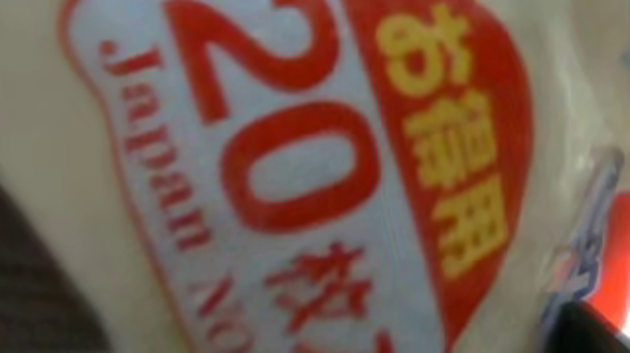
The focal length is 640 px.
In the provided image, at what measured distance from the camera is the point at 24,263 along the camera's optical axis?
3.27 inches

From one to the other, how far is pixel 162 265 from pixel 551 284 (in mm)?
51

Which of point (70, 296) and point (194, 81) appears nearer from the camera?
point (194, 81)

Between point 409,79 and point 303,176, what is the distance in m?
0.02

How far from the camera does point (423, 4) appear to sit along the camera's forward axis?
68mm

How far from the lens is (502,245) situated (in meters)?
0.08

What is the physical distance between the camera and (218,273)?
0.223ft

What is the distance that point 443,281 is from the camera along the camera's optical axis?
0.249 ft

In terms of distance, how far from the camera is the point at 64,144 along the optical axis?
6.4 centimetres

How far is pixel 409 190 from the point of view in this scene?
7.1 cm

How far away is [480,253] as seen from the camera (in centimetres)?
7.8

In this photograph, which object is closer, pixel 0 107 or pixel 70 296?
pixel 0 107

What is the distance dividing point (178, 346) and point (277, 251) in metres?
0.01

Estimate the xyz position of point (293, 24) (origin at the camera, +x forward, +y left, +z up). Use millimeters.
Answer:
(64, 2, 15)

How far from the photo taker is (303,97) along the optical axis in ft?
0.21

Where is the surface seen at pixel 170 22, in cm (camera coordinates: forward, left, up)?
(6.2, 1.4, 1.5)

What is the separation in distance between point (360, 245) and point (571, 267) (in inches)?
1.40

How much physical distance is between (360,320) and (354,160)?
0.02 metres

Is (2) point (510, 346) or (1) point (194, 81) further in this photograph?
(2) point (510, 346)

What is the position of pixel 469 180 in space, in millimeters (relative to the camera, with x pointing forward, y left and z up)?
(74, -18, 0)

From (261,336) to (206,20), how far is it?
33mm
